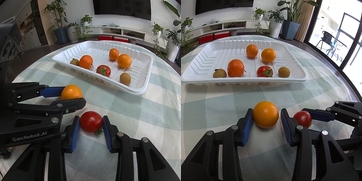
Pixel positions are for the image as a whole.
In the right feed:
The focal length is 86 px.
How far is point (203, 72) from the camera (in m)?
0.166
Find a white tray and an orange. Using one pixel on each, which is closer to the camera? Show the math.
White tray: at (244, 80), depth ~ 13.4 cm
Orange: at (265, 116), depth ~ 10.1 cm
Comparison: 10.1 < 13.4
Closer to the camera: orange
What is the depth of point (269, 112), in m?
0.103
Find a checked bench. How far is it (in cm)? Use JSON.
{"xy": [200, 111], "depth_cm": 11.0}
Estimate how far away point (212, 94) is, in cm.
13.5
